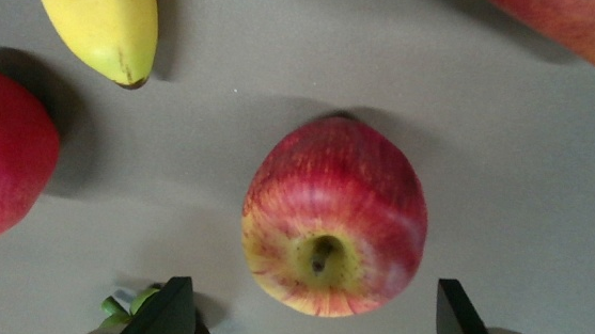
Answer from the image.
The apple seen at [335, 231], left or right of the fingertips, and how much? Round it.
1 cm to the right
What is the separation between the fingertips and the pinkish-red round fruit seen at [16, 150]? Round it.
13 cm
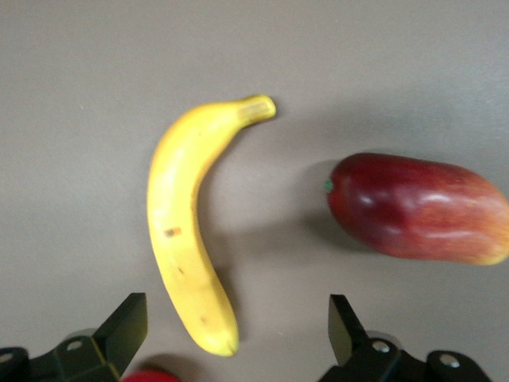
The mango, left or right of the fingertips, and how much? Round it.
10 cm to the right
